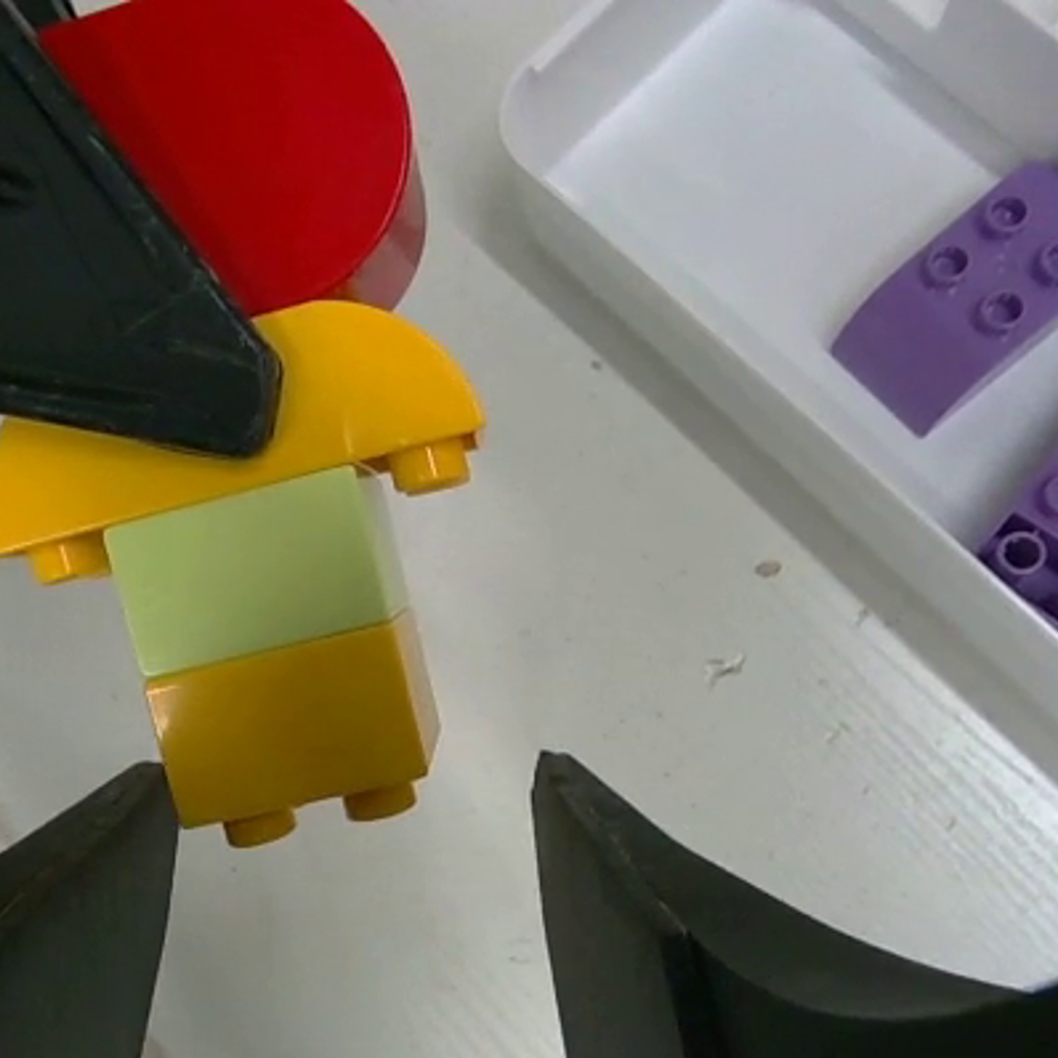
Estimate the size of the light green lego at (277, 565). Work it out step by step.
Physical span: about 3.3 cm
Endpoints: (122, 603), (391, 538)
Span in pixels = sqrt((391 - 122)^2 + (603 - 538)^2) = 277 px
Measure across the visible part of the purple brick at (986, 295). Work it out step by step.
Physical span: about 3.2 cm
Endpoints: (938, 237), (1030, 347)
Span in pixels = sqrt((1030 - 938)^2 + (347 - 237)^2) = 143 px
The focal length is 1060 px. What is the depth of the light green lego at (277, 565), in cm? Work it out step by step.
Distance = focal length * physical span / span in pixels = 1060 * 3.3 / 277 = 12.6 cm
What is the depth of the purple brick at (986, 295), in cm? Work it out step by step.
Distance = focal length * physical span / span in pixels = 1060 * 3.2 / 143 = 23.7 cm
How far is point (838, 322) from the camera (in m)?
0.261
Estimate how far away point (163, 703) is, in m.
0.128
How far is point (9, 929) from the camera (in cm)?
8.8
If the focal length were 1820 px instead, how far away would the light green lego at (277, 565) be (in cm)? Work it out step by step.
Distance = focal length * physical span / span in pixels = 1820 * 3.3 / 277 = 21.7 cm
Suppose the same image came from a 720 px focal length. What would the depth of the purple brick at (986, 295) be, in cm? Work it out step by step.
Distance = focal length * physical span / span in pixels = 720 * 3.2 / 143 = 16.1 cm
